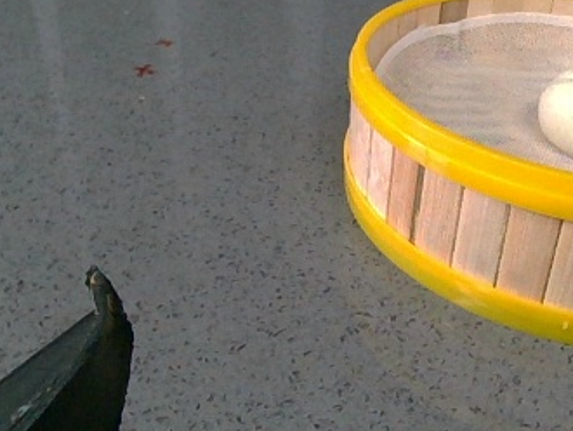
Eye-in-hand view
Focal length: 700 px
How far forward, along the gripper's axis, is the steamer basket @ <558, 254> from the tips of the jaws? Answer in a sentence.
Along the gripper's pointing direction, the steamer basket @ <558, 254> lies ahead of the fingertips by 11.4 cm.

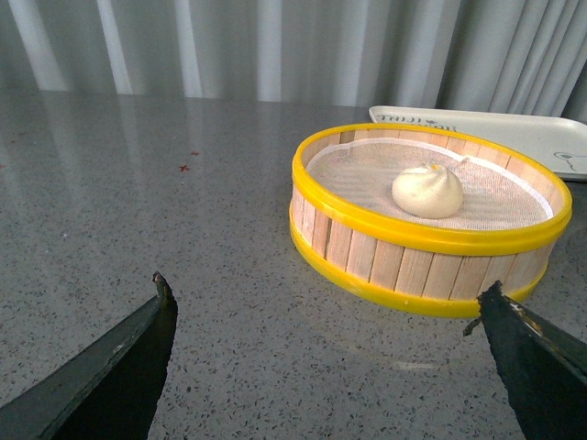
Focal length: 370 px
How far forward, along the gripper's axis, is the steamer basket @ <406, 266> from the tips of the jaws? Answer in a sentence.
Along the gripper's pointing direction, the steamer basket @ <406, 266> lies ahead of the fingertips by 11.3 cm.

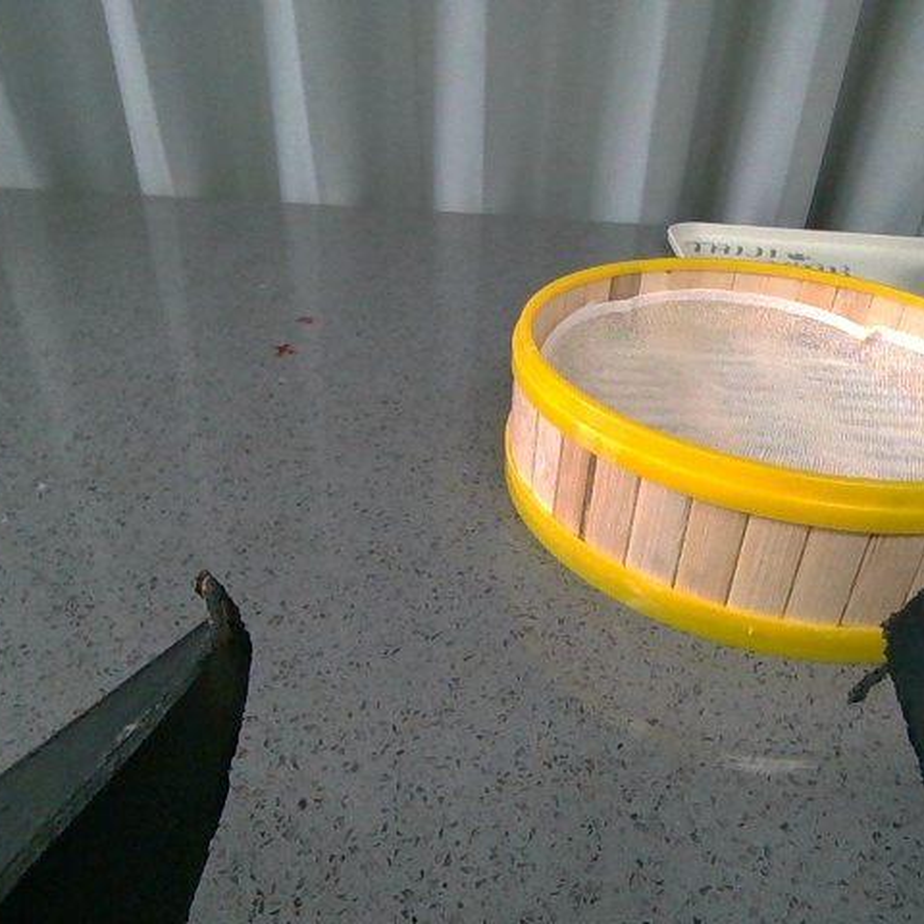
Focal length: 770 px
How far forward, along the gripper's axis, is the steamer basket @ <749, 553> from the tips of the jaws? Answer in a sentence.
Along the gripper's pointing direction, the steamer basket @ <749, 553> lies ahead of the fingertips by 11.7 cm.

